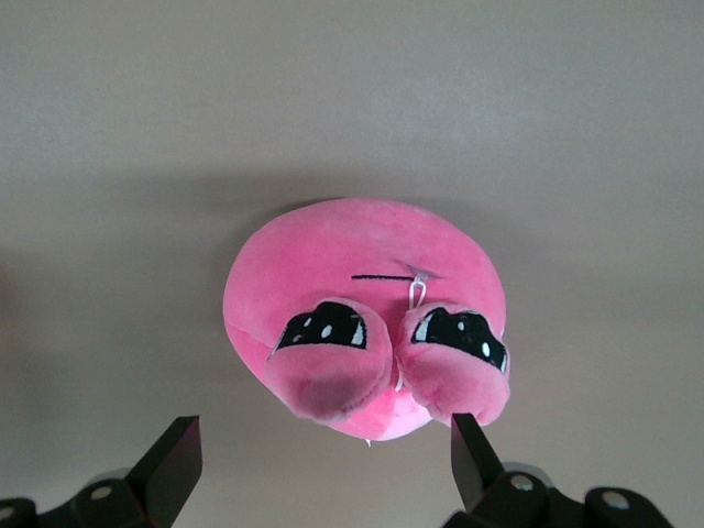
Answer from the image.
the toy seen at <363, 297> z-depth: 0.220m
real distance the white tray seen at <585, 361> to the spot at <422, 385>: White tray not visible
